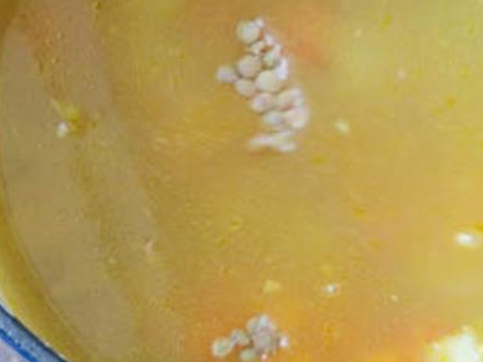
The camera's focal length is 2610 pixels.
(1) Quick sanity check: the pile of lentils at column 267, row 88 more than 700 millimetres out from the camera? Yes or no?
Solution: No.
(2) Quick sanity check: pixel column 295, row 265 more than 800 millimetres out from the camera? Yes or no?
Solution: No.
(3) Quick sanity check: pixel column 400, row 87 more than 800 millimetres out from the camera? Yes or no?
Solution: No.
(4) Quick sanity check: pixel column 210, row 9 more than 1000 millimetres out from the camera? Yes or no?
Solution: No.
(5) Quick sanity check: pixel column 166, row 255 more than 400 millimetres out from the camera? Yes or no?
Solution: Yes.
